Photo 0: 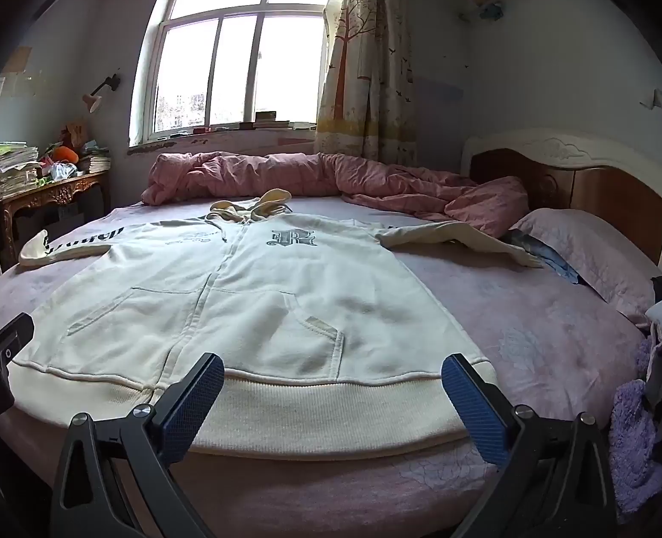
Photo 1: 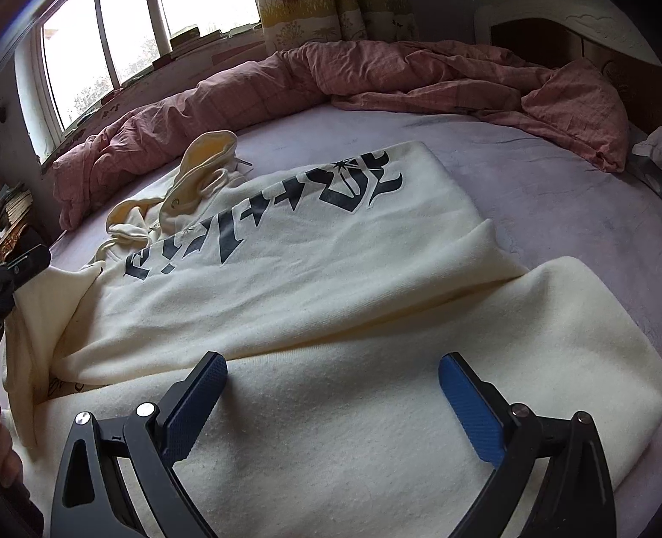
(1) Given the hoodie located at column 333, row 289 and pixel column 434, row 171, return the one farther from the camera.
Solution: pixel column 434, row 171
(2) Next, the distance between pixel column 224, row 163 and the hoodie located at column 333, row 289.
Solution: 264 mm
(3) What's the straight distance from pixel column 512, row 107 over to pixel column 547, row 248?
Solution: 430 mm
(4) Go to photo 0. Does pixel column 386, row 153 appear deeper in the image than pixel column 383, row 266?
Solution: yes
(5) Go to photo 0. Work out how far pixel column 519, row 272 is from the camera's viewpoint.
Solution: 493 mm
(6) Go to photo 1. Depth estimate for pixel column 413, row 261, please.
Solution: 162 mm
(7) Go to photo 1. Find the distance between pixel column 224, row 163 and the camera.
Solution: 318 mm
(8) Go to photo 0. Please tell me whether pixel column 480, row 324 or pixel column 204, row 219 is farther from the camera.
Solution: pixel column 204, row 219
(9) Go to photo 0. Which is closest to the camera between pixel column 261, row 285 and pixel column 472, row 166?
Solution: pixel column 261, row 285
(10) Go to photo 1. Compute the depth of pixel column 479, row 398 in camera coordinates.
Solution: 70 mm
